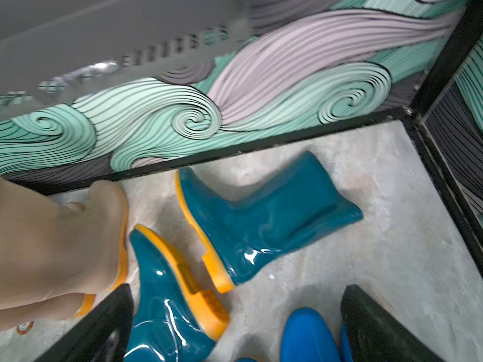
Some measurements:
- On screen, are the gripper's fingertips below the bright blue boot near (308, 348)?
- No.
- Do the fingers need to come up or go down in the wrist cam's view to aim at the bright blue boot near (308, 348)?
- Down.
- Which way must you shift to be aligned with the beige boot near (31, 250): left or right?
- Left.
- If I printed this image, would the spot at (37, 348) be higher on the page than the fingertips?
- No.
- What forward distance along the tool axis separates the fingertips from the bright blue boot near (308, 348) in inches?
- Approximately 4.8 in.
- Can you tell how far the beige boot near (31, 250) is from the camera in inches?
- Approximately 11.9 in.
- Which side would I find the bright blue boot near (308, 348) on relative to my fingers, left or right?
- Right.
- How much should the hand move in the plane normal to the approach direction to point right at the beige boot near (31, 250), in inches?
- 10.8 in to the left; 5.5 in down.
